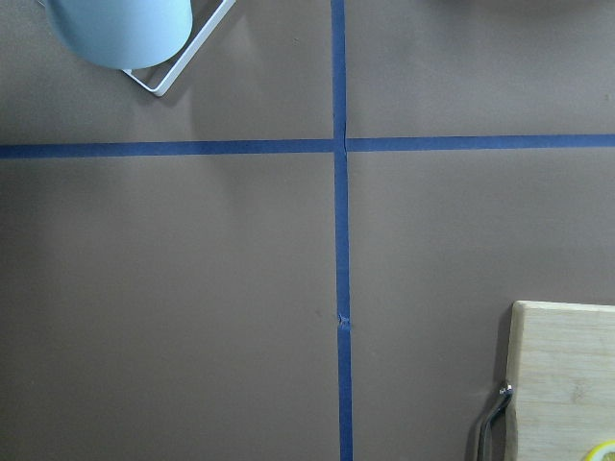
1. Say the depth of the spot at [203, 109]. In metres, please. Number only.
0.332
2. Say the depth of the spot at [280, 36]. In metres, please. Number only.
0.330
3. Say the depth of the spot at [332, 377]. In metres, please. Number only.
0.345
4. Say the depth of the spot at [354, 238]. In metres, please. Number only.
0.340
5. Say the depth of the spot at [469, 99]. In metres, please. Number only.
0.336
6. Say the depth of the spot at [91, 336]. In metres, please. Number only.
0.339
